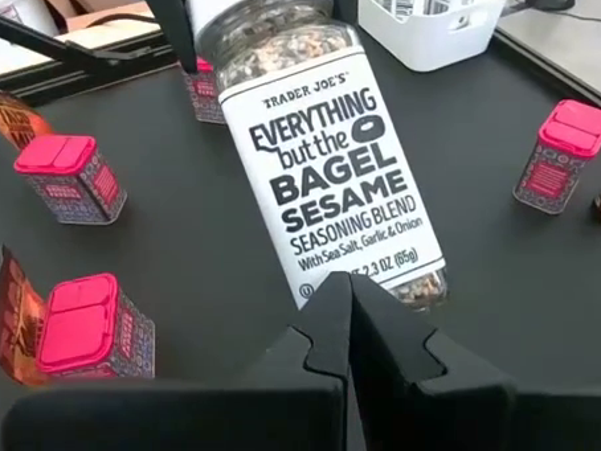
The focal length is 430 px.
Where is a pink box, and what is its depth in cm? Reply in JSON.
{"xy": [575, 131], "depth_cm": 36.0}
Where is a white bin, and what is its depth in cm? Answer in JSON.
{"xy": [421, 40], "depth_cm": 53.1}
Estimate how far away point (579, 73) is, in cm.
191.9
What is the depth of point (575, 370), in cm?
31.9
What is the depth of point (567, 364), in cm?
32.2
